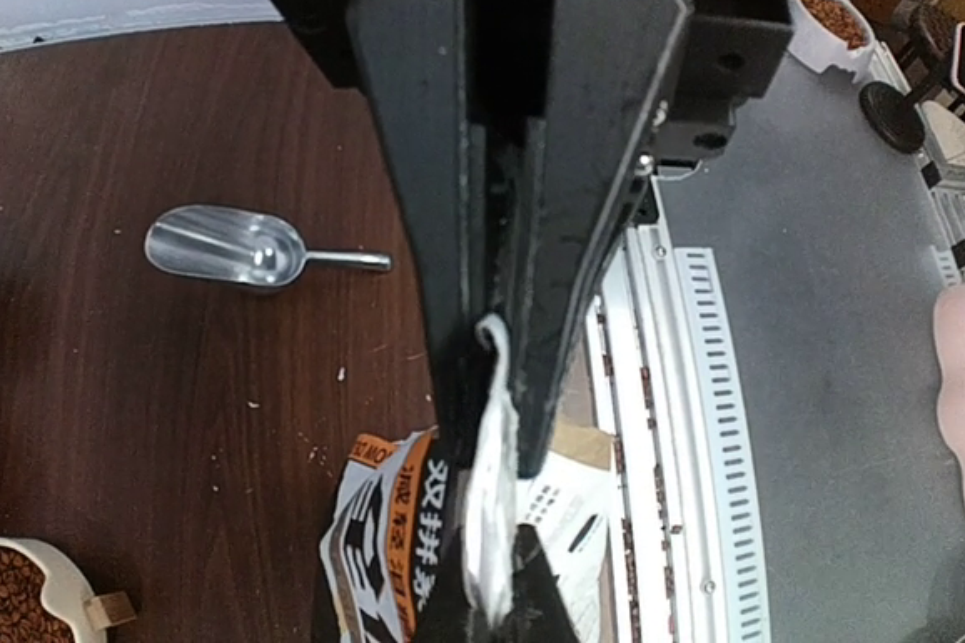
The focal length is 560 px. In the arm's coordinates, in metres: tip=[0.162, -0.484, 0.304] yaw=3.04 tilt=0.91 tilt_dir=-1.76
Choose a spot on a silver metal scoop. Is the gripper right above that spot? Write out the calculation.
Silver metal scoop: at (216, 243)
Going straight down, the gripper lands at: (445, 534)
Offset right in the picture ≈ -0.167 m
Offset up in the picture ≈ 0.179 m
Picture right, in the arm's axes = (cos(yaw), sin(yaw)) = (cos(3.04), sin(3.04)) = (-0.995, 0.101)
Picture up, in the arm's axes = (-sin(yaw), cos(yaw)) = (-0.101, -0.995)
Move = offset right · picture right + offset up · picture up = -0.167 · (-0.995, 0.101) + 0.179 · (-0.101, -0.995) = (0.148, -0.195) m
New position = tip + move = (0.162, -0.484) + (0.148, -0.195) = (0.310, -0.679) m
Distance to move = √(0.148² + (-0.195)²) = 0.245 m
Lined up (within 0.02 m)? 0.245 ≥ 0.02, so no
